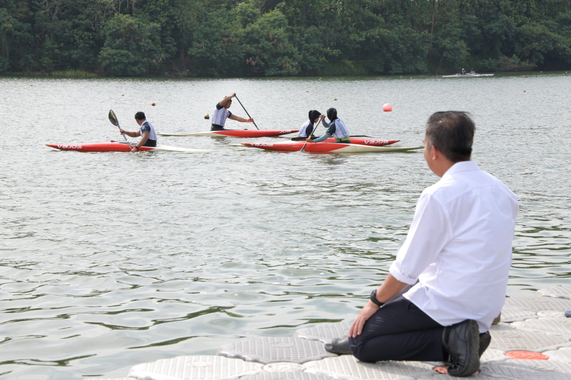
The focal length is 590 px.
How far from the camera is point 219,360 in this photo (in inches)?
142

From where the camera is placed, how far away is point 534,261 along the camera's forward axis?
6.36 metres

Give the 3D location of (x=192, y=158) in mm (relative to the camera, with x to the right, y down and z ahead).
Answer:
(-2239, -753, 14102)

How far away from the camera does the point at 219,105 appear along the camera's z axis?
18359 millimetres

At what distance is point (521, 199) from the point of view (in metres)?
9.28

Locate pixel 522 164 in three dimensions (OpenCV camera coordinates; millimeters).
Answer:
(5104, -539, 12609)

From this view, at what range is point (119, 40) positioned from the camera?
5675 centimetres

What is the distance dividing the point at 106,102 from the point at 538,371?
3129cm

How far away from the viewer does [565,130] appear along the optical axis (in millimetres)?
18719

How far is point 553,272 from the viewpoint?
19.7 feet

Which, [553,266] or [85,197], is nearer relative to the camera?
[553,266]

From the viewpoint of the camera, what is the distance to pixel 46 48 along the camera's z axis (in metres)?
57.3

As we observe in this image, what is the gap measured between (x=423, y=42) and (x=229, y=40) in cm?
2381

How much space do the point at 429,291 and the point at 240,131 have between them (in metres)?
15.2

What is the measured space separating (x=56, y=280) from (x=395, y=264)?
3.96 meters

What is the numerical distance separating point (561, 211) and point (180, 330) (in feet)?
20.3

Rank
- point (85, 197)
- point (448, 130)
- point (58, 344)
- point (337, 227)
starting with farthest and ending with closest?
1. point (85, 197)
2. point (337, 227)
3. point (58, 344)
4. point (448, 130)

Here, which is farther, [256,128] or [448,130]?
[256,128]

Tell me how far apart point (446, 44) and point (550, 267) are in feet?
225

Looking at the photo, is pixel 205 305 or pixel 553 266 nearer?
pixel 205 305

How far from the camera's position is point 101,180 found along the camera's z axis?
1120cm

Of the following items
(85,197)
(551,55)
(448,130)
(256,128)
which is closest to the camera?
(448,130)

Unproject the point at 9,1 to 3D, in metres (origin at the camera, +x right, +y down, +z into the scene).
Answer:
(-26.26, -17.97, 55.91)
